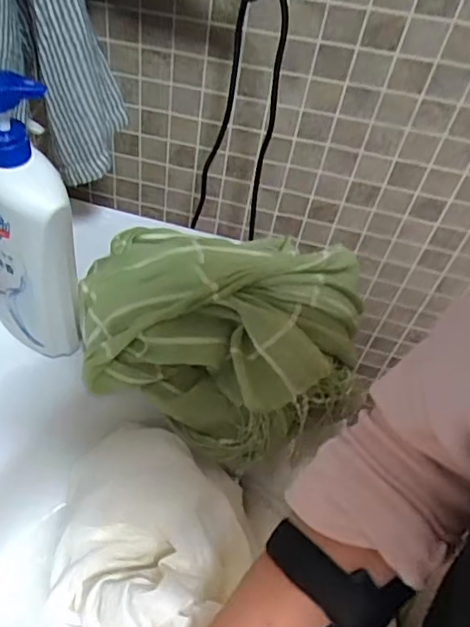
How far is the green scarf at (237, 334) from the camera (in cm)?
53.9
